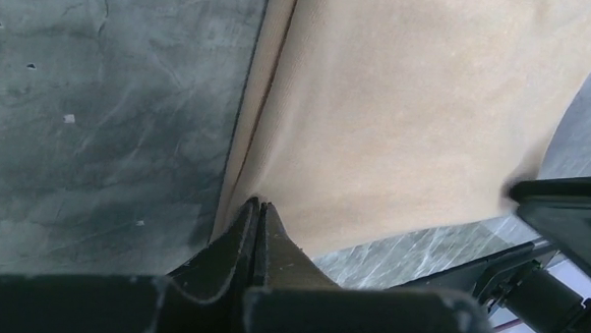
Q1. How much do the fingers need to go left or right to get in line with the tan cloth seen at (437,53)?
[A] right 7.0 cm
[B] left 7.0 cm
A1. A

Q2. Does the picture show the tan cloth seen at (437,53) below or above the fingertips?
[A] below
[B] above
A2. B

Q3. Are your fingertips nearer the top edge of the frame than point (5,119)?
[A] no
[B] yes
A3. A

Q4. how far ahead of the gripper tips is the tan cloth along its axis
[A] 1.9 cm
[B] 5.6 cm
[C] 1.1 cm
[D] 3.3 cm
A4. B

